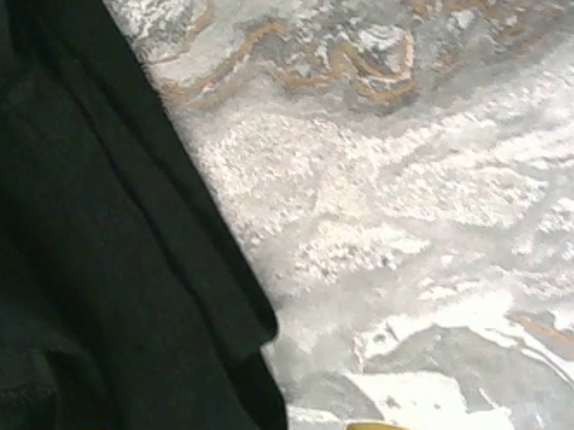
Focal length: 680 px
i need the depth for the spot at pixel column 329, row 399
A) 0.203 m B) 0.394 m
A
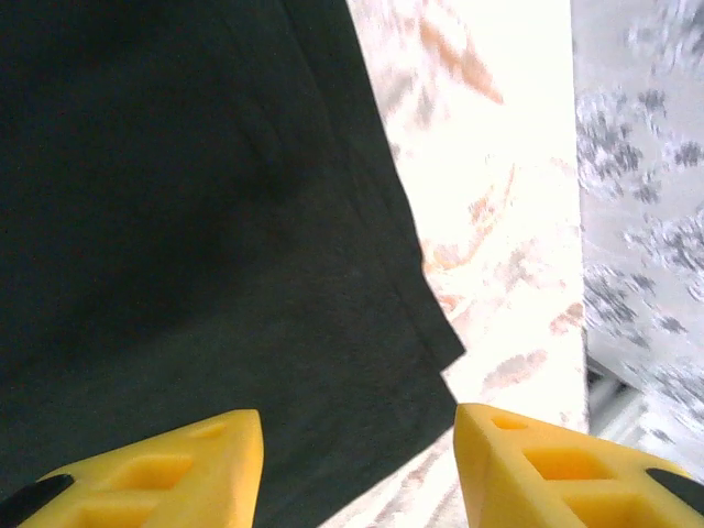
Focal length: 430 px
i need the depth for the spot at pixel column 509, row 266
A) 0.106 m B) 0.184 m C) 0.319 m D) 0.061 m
B
